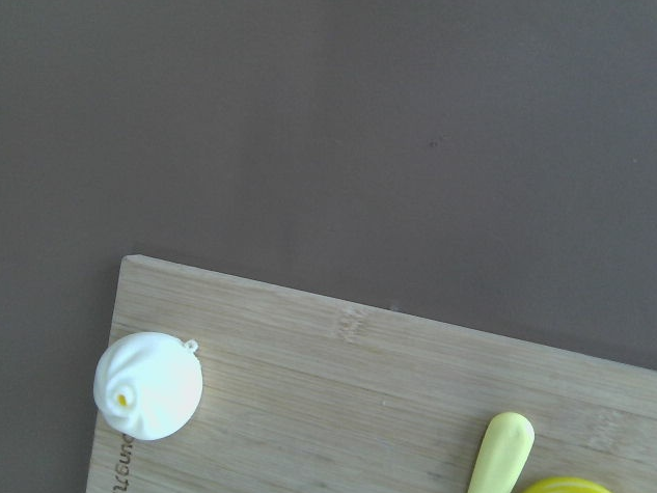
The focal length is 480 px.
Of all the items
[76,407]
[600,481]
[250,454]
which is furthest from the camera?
[76,407]

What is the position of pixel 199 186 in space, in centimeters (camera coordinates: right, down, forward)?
(-7.9, -3.7, 29.5)

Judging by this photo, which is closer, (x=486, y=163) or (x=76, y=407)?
(x=486, y=163)

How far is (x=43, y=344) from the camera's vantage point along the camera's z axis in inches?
12.73

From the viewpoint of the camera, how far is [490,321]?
0.26 metres

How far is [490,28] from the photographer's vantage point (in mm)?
255

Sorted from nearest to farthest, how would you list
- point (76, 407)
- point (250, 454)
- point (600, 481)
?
point (600, 481)
point (250, 454)
point (76, 407)

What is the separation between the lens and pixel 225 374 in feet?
0.91

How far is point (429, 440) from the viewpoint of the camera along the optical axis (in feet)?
0.83

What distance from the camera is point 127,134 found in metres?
0.30

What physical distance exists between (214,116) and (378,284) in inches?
5.56

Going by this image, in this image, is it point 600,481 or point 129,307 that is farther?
point 129,307

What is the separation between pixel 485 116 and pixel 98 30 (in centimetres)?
24.6

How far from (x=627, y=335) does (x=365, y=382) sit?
0.449 ft

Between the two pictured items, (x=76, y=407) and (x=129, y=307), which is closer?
(x=129, y=307)

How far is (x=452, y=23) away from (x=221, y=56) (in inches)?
5.29

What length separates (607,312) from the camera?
24.8cm

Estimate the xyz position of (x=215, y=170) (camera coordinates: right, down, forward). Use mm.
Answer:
(-69, -46, 292)

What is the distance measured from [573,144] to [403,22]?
11.2 centimetres

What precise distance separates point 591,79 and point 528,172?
0.06 meters

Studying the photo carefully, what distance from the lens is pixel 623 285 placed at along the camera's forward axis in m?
0.25

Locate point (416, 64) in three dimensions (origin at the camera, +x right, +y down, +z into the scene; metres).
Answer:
(0.048, -0.100, 0.264)

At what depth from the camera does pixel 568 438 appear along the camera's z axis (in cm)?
23.9
